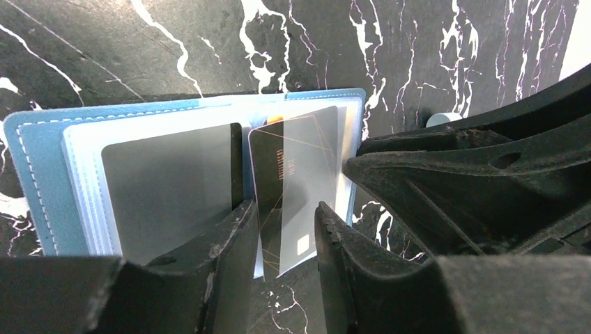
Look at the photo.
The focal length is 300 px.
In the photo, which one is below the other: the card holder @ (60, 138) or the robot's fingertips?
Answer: In the photo, the robot's fingertips are below the card holder @ (60, 138).
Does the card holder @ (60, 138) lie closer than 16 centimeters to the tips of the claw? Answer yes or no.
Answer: Yes.
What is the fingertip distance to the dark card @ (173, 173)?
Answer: It measures 5.6 centimeters.
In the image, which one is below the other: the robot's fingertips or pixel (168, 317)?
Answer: Pixel (168, 317) appears below the robot's fingertips in the image.
